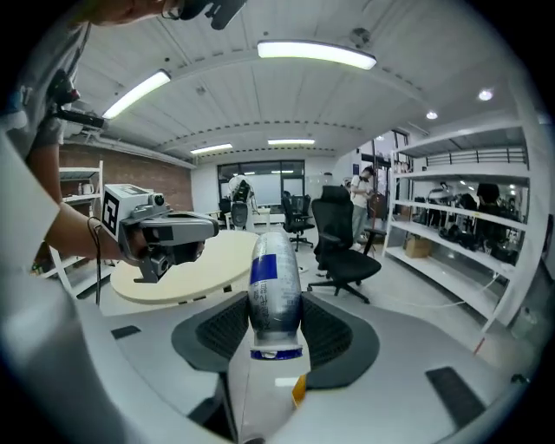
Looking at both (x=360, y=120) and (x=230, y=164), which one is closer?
(x=360, y=120)

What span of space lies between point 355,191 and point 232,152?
14.558 feet

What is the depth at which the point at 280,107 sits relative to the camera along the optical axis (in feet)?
6.77

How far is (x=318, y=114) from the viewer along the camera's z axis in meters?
2.26

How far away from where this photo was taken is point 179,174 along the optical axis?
397.7cm

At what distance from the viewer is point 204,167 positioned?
465.4 cm

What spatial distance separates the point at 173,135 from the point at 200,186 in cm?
250.9

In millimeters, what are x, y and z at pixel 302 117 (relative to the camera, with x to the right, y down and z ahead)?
(645, -2483, 2429)

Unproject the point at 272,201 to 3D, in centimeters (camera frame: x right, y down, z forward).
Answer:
(-4.3, -101.9, 522.9)

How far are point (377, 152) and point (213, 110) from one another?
258.47 inches

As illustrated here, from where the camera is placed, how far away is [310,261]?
7.153ft

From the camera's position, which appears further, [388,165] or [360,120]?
[388,165]

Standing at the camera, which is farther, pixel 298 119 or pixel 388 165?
pixel 388 165

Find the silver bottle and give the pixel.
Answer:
(275, 290)

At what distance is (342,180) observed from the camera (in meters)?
4.80

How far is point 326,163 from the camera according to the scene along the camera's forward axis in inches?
186.13

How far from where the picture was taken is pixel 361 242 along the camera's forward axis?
2.63 m

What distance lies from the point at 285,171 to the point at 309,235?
111.43 inches
